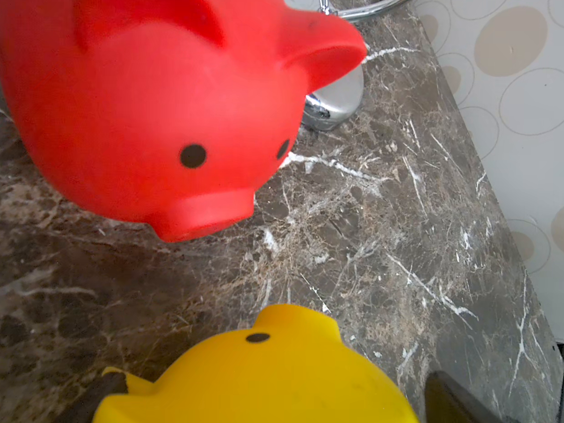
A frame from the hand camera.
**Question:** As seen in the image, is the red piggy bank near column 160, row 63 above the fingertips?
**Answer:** yes

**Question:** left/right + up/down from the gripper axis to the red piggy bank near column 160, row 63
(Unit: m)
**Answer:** left by 0.026, up by 0.085

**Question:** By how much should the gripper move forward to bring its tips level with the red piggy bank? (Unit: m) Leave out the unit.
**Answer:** 0.016

